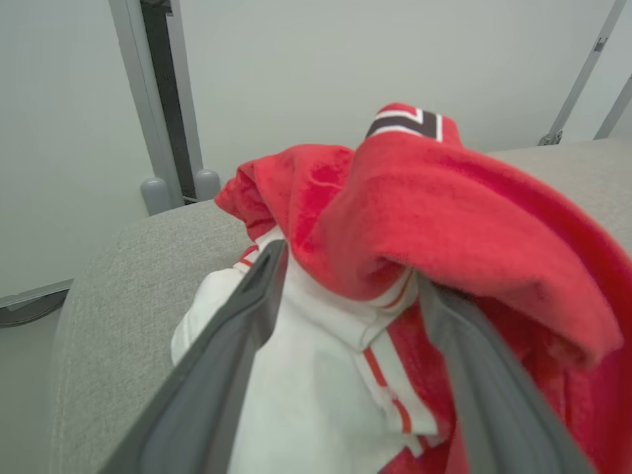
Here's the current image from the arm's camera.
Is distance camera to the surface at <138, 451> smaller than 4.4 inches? Yes
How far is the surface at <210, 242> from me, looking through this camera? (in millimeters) 273
